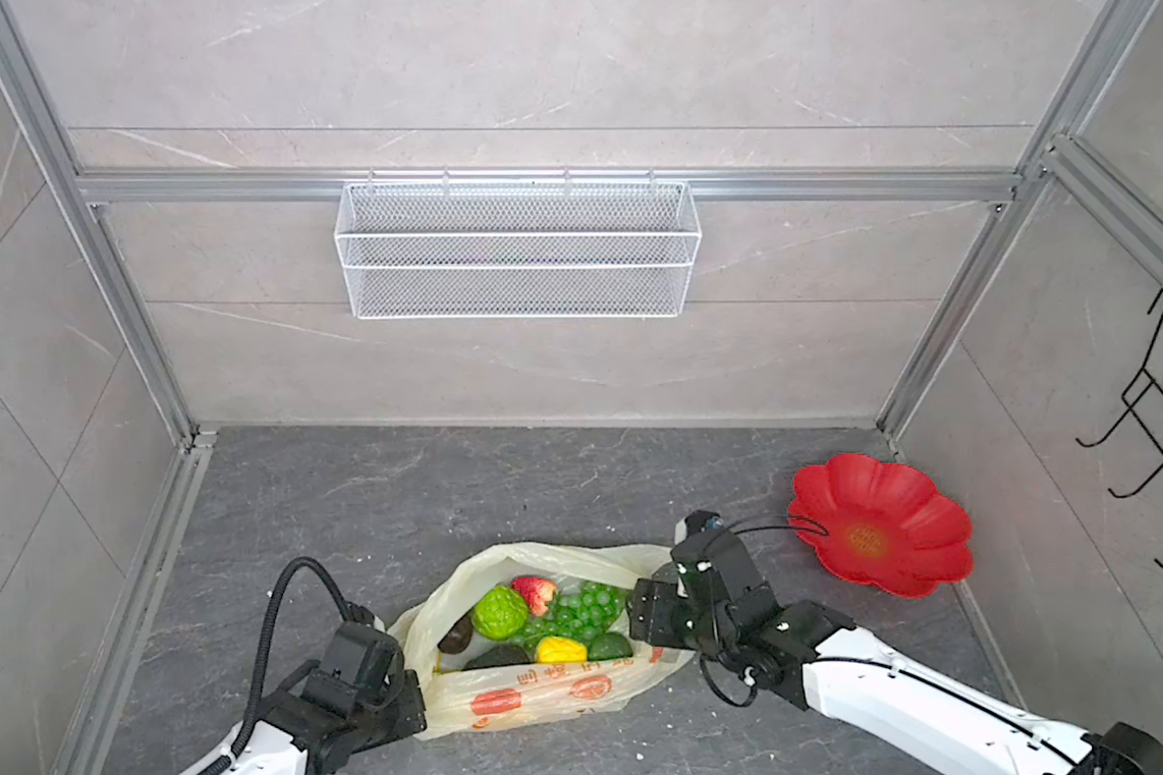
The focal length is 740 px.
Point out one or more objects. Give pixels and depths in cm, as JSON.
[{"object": "white wire mesh basket", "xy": [428, 260], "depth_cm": 90.1}, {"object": "black wire hook rack", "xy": [1152, 402], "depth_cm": 77.4}]
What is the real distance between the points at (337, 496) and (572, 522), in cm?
36.5
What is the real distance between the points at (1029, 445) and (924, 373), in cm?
23.2
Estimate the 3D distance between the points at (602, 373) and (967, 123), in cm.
56.1
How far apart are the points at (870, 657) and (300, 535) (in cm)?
78.9
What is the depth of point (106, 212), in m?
0.974
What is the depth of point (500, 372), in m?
1.191
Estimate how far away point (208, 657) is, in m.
0.975
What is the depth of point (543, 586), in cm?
97.6
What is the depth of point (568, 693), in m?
0.861
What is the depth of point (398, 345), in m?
1.157
